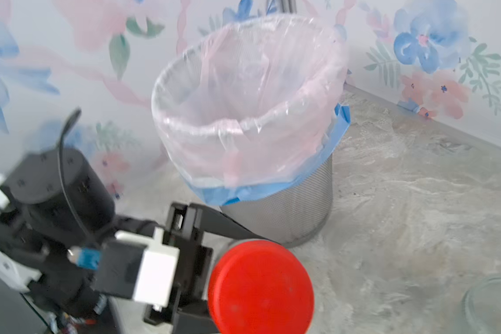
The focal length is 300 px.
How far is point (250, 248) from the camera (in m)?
0.176
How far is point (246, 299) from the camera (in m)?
0.174
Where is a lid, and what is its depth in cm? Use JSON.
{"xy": [260, 297], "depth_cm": 17.5}
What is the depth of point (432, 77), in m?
0.607
